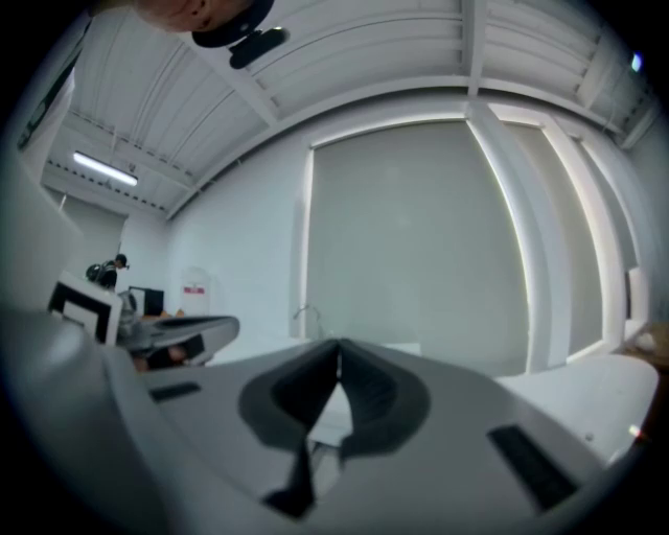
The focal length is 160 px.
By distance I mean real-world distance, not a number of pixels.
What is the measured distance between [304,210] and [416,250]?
2.919 feet

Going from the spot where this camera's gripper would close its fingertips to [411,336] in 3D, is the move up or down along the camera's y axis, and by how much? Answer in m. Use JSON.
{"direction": "down", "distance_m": 0.377}

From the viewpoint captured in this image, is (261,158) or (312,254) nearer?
(312,254)

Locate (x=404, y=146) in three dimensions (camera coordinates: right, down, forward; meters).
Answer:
(0.538, -0.950, 1.045)

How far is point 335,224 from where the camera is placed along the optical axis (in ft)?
3.75

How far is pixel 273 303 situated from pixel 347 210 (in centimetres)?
84.5

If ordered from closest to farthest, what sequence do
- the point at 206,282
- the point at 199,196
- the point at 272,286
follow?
the point at 272,286 < the point at 206,282 < the point at 199,196

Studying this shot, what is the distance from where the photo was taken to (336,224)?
1.14m

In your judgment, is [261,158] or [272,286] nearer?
[272,286]

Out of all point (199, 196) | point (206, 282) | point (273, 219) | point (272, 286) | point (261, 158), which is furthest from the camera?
point (199, 196)

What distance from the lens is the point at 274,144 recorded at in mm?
1412

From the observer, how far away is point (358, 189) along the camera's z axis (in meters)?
1.12

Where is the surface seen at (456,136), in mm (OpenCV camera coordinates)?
(978, -1054, 894)

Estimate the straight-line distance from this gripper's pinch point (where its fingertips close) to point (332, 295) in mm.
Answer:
962

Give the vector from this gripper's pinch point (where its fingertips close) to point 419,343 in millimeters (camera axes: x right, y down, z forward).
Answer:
(492, 412, 705)

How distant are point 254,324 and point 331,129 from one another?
1800 millimetres

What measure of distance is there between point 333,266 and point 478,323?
0.98 m

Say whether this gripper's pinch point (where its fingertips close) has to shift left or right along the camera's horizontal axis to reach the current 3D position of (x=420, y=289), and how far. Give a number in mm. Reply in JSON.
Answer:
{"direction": "right", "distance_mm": 500}

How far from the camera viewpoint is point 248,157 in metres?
1.58

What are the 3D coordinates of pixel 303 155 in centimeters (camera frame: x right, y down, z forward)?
(-30.5, -99.1, 124.9)

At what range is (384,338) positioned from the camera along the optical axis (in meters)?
0.89

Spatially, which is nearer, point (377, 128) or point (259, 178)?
point (377, 128)

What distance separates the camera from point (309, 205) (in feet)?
4.13

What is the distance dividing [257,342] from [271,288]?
1.365 feet

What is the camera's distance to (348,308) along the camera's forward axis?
1.00 meters

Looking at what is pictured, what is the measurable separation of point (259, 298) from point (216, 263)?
77.3 centimetres

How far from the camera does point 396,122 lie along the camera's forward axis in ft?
3.52
